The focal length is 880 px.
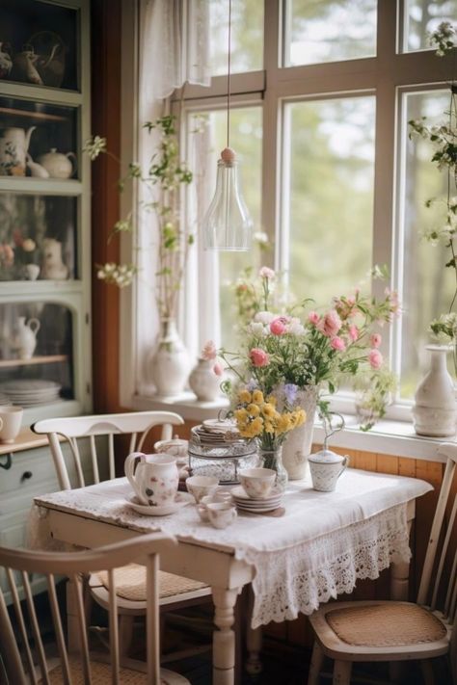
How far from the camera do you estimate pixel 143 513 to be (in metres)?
2.36

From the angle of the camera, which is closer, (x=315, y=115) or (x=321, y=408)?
(x=321, y=408)

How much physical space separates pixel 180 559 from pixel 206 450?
485mm

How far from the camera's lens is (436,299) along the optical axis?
3.15 metres

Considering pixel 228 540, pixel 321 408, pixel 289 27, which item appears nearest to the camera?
pixel 228 540

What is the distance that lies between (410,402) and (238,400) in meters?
0.76

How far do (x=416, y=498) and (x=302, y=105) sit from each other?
1548mm

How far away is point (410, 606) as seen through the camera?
2.62 meters

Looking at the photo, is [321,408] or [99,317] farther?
[99,317]

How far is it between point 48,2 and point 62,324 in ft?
4.16

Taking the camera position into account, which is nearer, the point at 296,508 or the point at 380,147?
the point at 296,508

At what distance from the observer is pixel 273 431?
8.18 feet

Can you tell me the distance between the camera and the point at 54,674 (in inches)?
84.4

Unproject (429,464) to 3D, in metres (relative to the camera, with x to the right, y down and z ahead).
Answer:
(0.66, 0.40, 2.90)

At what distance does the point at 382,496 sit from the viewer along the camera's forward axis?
2635 millimetres

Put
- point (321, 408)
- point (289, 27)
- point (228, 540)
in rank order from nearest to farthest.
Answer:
point (228, 540)
point (321, 408)
point (289, 27)

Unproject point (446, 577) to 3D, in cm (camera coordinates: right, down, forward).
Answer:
(72, 78, 290)

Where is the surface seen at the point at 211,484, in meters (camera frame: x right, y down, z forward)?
(-0.05, 0.39, 2.45)

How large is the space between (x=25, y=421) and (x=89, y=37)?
1.57 metres

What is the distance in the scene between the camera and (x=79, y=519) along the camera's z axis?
8.01ft

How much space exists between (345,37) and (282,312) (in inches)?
41.0

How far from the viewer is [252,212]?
11.7ft

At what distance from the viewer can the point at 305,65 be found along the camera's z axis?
3295mm
